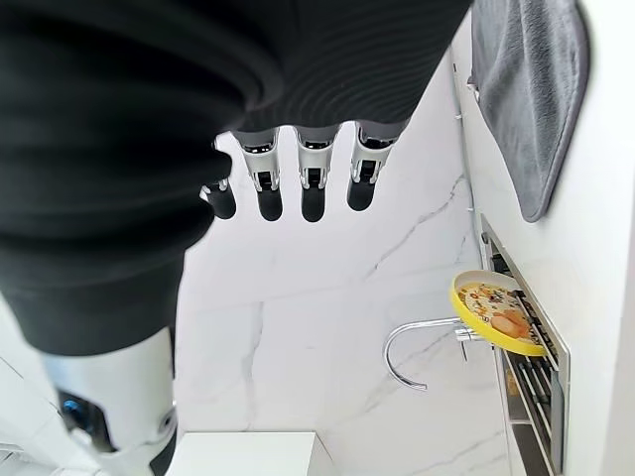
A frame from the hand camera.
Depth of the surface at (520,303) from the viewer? about 21 inches
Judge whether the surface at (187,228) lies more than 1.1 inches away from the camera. yes
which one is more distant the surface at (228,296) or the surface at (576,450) the surface at (228,296)
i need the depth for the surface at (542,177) about 12 inches
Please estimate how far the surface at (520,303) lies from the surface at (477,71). about 15 inches
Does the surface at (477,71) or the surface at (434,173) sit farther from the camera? the surface at (434,173)
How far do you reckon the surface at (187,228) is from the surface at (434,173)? about 30 inches
